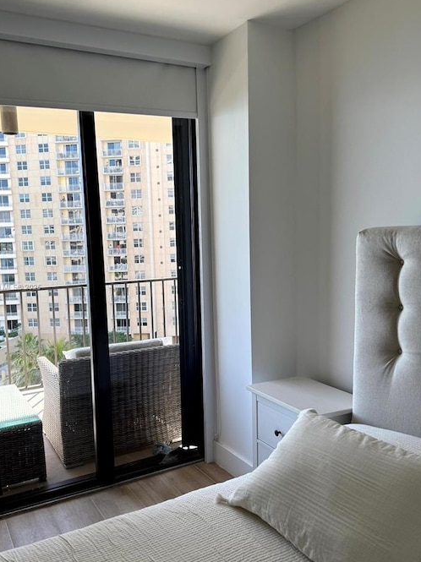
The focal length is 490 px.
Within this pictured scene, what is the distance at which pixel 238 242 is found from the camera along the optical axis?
8.78 feet

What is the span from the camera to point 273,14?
7.84 feet

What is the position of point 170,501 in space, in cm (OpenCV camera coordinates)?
(-14, 75, 165)

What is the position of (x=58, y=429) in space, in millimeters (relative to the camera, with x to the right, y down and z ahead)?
(-865, 849, 2742)

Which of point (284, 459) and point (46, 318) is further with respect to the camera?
point (46, 318)

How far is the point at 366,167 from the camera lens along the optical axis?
89.7 inches

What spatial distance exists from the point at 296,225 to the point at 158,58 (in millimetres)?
1167

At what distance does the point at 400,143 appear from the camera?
6.90ft

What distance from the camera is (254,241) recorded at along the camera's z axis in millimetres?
2592

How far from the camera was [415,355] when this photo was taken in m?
1.83

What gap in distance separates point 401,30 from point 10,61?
1.77 metres

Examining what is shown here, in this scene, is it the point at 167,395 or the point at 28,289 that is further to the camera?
the point at 167,395

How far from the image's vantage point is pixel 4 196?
2.45m

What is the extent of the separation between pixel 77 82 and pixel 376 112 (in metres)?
1.48

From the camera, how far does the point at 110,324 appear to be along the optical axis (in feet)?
9.13

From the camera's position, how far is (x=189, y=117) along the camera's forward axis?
2843 mm

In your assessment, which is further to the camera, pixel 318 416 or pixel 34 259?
pixel 34 259

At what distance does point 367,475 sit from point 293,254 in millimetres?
1499

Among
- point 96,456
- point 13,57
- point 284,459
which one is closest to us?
point 284,459

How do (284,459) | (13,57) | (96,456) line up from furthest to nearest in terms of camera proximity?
(96,456) → (13,57) → (284,459)

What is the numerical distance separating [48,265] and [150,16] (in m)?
1.35

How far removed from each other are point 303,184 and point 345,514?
175cm

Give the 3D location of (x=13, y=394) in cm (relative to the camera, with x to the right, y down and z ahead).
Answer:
(-106, 61, 259)
